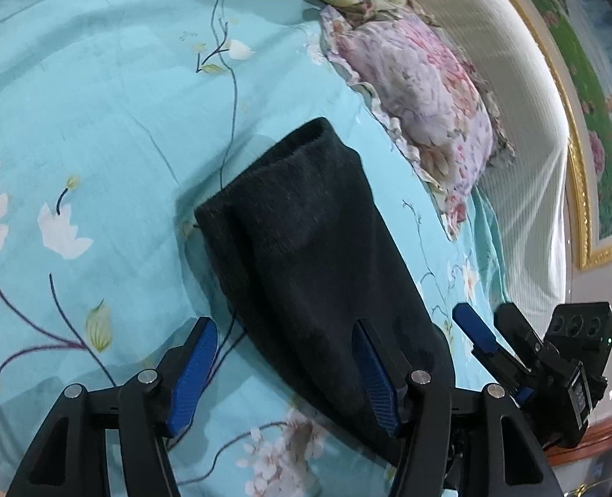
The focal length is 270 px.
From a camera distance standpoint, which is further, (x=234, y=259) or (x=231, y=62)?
(x=231, y=62)

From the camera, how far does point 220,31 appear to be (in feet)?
0.530

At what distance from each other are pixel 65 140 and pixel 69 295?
2.64 inches

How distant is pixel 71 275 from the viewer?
0.244ft

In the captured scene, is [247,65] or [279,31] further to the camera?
[279,31]

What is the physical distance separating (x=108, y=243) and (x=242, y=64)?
163 mm

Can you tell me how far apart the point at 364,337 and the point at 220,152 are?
4.67 inches

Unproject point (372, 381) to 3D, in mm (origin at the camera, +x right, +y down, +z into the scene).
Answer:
(24, 47, 87)

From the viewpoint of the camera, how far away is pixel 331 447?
14.8 centimetres

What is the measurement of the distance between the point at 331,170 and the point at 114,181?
107 millimetres

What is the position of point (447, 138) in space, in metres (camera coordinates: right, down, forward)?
(0.242, -0.185, 0.390)

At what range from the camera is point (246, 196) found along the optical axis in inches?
4.14

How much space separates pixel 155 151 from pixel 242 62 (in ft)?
0.381

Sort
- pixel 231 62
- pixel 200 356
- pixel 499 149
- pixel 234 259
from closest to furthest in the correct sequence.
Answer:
pixel 200 356, pixel 234 259, pixel 231 62, pixel 499 149

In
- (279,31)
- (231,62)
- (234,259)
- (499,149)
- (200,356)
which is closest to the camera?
(200,356)

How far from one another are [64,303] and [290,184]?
0.106 metres

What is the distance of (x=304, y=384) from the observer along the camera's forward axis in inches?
5.39

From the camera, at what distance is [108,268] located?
0.284ft

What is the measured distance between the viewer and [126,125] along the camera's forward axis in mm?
100

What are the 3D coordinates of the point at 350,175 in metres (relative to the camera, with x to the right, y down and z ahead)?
(0.026, -0.042, 0.155)

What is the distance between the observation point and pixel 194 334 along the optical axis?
0.093 meters

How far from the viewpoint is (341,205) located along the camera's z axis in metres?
0.147
